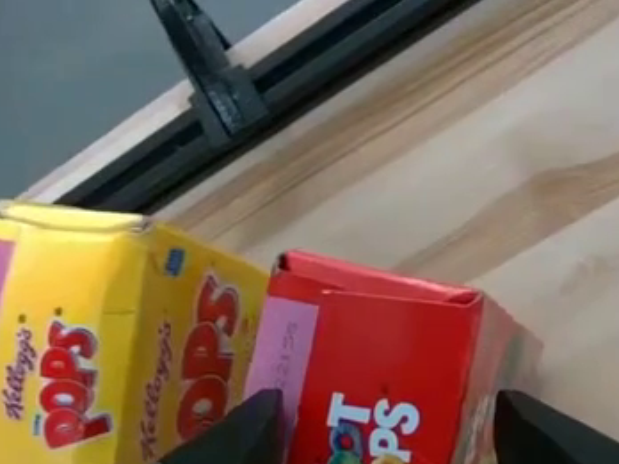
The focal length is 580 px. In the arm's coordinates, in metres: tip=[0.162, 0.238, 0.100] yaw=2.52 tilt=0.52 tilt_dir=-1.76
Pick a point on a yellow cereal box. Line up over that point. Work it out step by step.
Yellow cereal box: at (114, 310)
Going straight down, the gripper lands at: (398, 417)
Offset right in the picture ≈ -0.057 m
Offset up in the picture ≈ 0.022 m
Picture right, in the arm's axes = (cos(yaw), sin(yaw)) = (cos(2.52), sin(2.52)) = (-0.813, 0.582)
Picture up, in the arm's axes = (-sin(yaw), cos(yaw)) = (-0.582, -0.813)
Move = offset right · picture right + offset up · picture up = -0.057 · (-0.813, 0.582) + 0.022 · (-0.582, -0.813) = (0.034, -0.051) m
Target = tip + move = (0.162, 0.238) + (0.034, -0.051) = (0.196, 0.187) m
Distance to move = √(0.034² + (-0.051)²) = 0.061 m
Lined up already (within 0.02 m)? 0.061 ≥ 0.02, so no
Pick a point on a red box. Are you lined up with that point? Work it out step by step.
Red box: at (390, 351)
Going straight down, the gripper lands at: (398, 417)
Offset right in the picture ≈ 0.001 m
Offset up in the picture ≈ 0.013 m
Picture right, in the arm's axes = (cos(yaw), sin(yaw)) = (cos(2.52), sin(2.52)) = (-0.813, 0.582)
Picture up, in the arm's axes = (-sin(yaw), cos(yaw)) = (-0.582, -0.813)
Move = offset right · picture right + offset up · picture up = 0.001 · (-0.813, 0.582) + 0.013 · (-0.582, -0.813) = (-0.008, -0.010) m
Target = tip + move = (0.162, 0.238) + (-0.008, -0.010) = (0.154, 0.228) m
Distance to move = √((-0.008)² + (-0.010)²) = 0.013 m
Lined up (within 0.02 m)? 0.013 < 0.02, so yes
